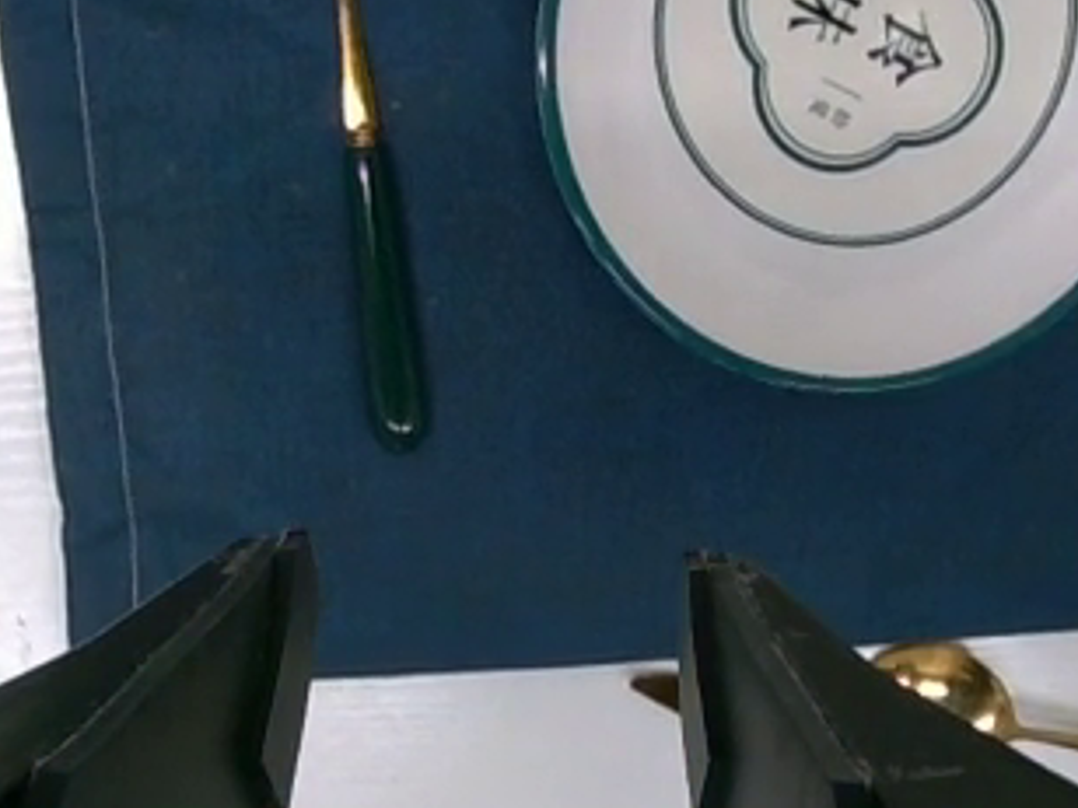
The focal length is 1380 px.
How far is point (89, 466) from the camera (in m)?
0.373
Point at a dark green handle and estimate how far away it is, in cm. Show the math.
Pixel: (376, 211)
Edge pixels: (370, 144), (401, 447)
Apparent span = sqrt((401 - 370)**2 + (447 - 144)**2) = 305 px
Physical span ~ 8.2 cm
Distance from the camera = focal length * physical span / apparent span = 1380 * 8.2 / 305 = 37.1 cm
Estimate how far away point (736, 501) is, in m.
0.399
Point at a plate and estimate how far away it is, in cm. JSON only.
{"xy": [866, 43], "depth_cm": 36.9}
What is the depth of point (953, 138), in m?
0.378
